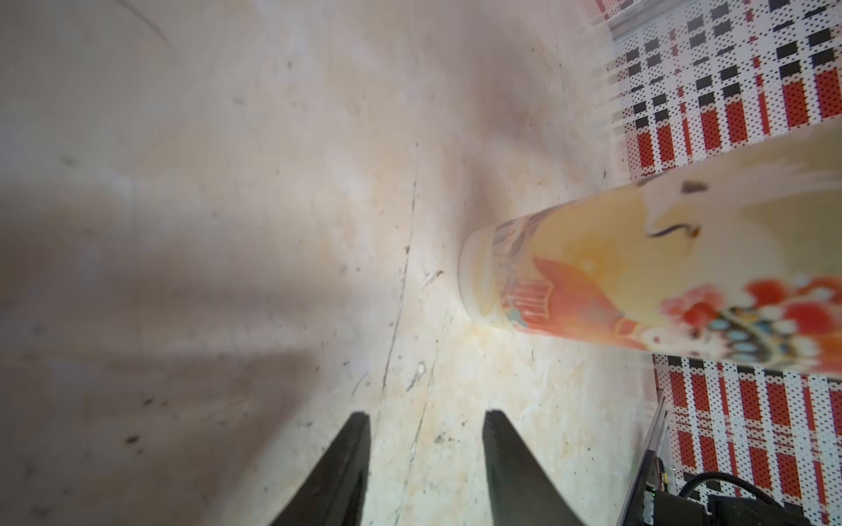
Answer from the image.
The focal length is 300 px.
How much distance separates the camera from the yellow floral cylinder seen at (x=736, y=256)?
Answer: The camera is 3 in from the yellow floral cylinder seen at (x=736, y=256).
